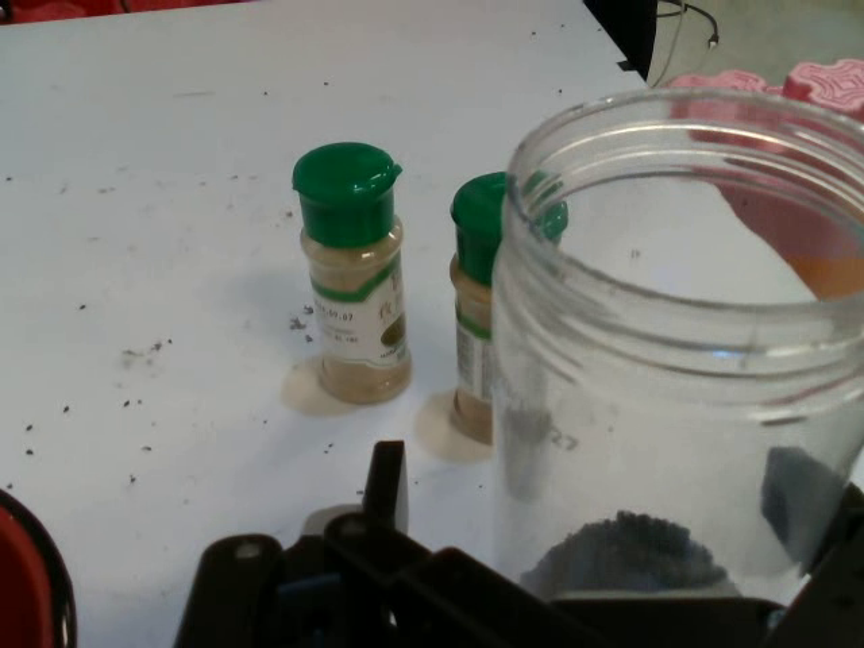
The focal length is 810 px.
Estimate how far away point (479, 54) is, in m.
0.59
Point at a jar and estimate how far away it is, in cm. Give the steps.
Pixel: (343, 181)
Edges: (310, 275), (399, 270)
Size in pixels = √((399 − 310)² + (275 − 270)²) = 89 px
Physical size ≈ 3.3 cm
Distance = focal length × physical size ÷ size in pixels = 810 × 3.3 ÷ 89 = 30.0 cm
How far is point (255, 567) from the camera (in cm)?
11.9
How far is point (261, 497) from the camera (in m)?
0.31
